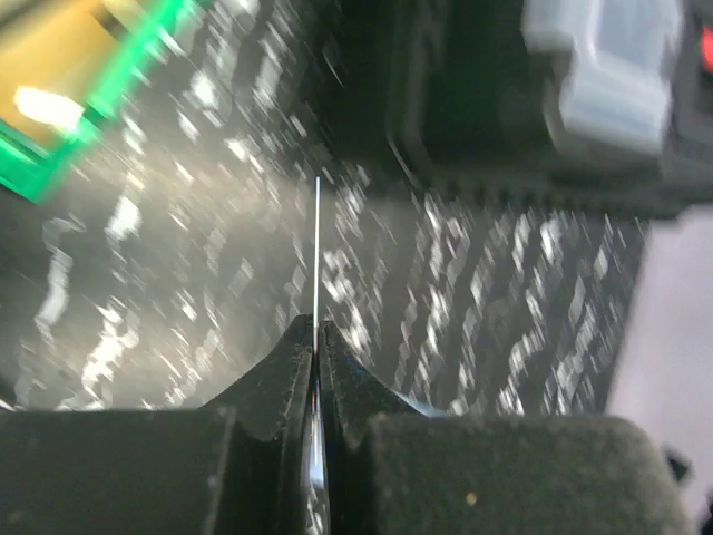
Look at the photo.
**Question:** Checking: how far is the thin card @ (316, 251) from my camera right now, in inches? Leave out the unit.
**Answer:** 16.6

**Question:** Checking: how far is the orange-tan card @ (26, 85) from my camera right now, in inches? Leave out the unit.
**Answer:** 11.1

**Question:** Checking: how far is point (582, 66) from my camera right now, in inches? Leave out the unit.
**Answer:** 10.0

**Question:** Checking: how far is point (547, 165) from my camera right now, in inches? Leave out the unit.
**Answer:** 11.6

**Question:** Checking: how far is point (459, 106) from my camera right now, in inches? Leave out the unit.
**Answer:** 11.4

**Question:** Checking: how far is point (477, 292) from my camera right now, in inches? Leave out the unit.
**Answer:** 21.4

